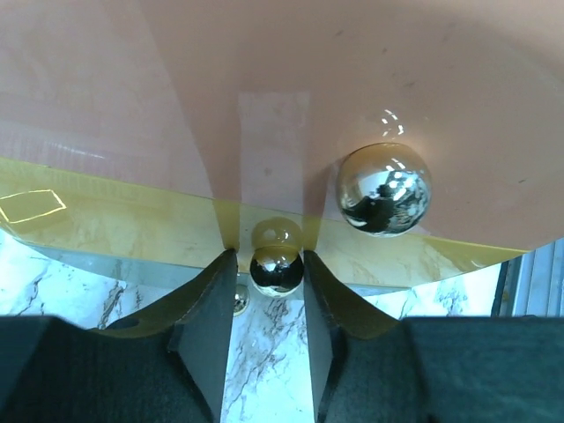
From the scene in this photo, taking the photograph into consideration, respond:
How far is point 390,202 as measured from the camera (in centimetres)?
9.2

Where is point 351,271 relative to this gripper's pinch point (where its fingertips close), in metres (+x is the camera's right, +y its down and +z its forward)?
(0.042, 0.011, 0.033)

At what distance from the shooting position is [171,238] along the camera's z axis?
15.6 cm

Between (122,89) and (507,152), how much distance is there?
0.342 ft

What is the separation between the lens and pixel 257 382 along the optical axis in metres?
0.26

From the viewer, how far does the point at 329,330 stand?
0.07m

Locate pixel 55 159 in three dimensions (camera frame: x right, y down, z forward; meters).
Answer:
(-0.072, -0.018, 0.108)

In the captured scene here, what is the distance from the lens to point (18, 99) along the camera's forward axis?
0.09 m

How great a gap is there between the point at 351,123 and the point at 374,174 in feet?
0.05

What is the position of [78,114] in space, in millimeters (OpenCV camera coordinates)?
(-55, -27, 92)

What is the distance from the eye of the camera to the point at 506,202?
0.12 metres

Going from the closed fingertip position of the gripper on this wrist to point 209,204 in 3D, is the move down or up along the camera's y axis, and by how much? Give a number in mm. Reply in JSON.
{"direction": "up", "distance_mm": 23}

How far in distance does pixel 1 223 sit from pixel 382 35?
0.527 feet

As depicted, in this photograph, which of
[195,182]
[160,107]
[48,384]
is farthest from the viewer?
[195,182]

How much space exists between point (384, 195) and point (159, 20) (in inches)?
2.61

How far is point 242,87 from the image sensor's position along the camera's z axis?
8.2 centimetres

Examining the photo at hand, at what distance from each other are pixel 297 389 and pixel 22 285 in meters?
0.21

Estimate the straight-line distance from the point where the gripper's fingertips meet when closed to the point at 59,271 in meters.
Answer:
0.17

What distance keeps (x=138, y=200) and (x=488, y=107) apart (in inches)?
4.51

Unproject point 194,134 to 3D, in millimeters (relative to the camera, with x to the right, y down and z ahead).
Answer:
(-25, -23, 96)

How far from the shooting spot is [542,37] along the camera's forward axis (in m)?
0.07

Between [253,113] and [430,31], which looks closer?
[430,31]

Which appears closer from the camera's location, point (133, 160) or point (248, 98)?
point (248, 98)

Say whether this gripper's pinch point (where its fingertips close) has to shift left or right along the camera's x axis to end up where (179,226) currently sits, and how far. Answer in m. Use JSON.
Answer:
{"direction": "left", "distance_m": 0.038}

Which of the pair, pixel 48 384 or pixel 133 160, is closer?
pixel 48 384

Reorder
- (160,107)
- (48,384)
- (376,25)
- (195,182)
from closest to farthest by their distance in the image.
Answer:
(48,384) < (376,25) < (160,107) < (195,182)

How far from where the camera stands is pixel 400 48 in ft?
0.23
